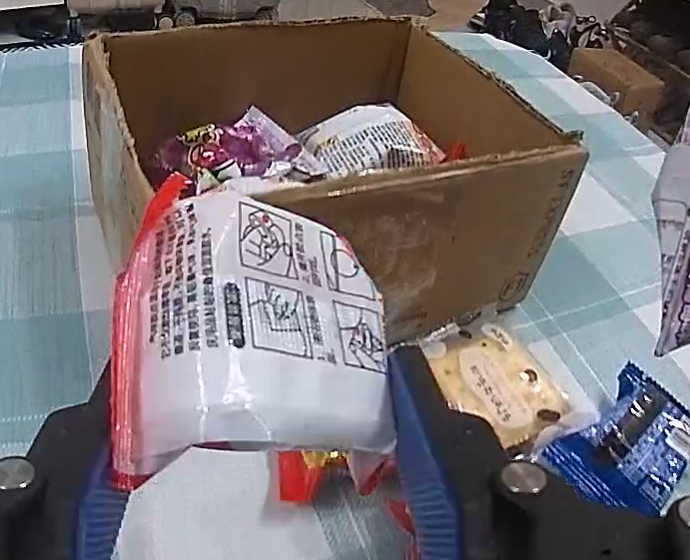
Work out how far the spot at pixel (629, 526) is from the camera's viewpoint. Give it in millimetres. Somewhere near 77 mm.
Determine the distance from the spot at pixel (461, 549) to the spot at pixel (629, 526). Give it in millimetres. About 26 mm apart.
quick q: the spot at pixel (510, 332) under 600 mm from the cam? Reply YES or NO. YES
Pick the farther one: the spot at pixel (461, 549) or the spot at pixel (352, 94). I'd go with the spot at pixel (352, 94).
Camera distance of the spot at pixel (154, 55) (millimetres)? That's 378 mm.
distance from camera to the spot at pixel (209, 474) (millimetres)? Roughly 299 mm from the viewpoint.
